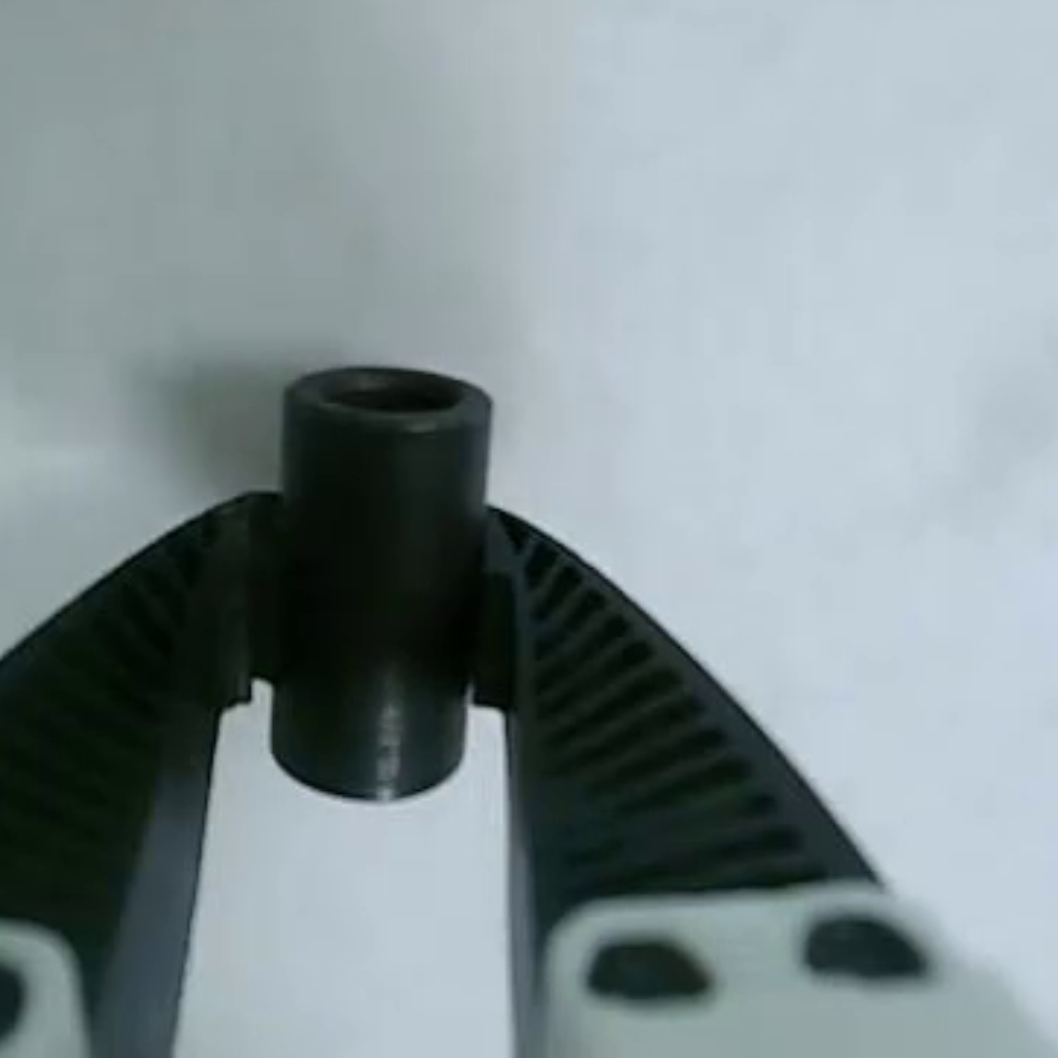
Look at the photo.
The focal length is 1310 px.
How wide do my fingers need to spread to hold the black sleeve? Give it in centimetres. Digits only. 2.2
Please, the length of the black sleeve? Give it in centimetres. Digits only. 4.1
How far off is the black sleeve from whoever took this picture? Give it in centimetres. Digits only. 11.4
